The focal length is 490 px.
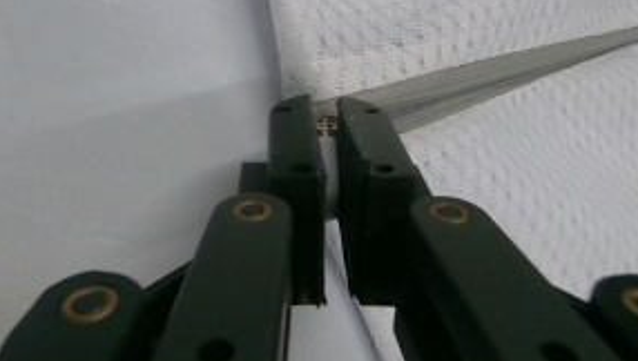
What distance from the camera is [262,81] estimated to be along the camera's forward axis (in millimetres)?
128

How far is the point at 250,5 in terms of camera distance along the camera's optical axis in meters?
0.130

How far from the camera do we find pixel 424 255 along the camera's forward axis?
70 millimetres

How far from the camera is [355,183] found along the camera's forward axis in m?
0.088

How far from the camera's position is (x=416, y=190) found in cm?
8.5

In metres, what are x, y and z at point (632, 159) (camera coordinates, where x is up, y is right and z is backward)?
(0.009, 0.133, -0.213)

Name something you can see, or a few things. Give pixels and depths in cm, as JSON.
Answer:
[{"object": "grey zipper", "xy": [532, 63], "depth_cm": 19.1}]

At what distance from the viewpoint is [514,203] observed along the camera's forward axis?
178 mm

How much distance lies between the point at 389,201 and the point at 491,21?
0.126 m

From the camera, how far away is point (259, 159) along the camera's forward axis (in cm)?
12.3

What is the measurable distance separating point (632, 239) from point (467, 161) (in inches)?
3.67

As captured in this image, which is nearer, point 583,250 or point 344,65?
point 344,65

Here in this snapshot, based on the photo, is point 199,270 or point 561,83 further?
point 561,83

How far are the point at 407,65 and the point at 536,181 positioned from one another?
6.9 cm

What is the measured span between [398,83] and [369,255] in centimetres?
8.2

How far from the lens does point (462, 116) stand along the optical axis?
0.560ft

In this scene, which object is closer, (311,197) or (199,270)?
(199,270)

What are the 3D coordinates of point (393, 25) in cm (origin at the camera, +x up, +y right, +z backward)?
(5.0, 2.4, -15.6)
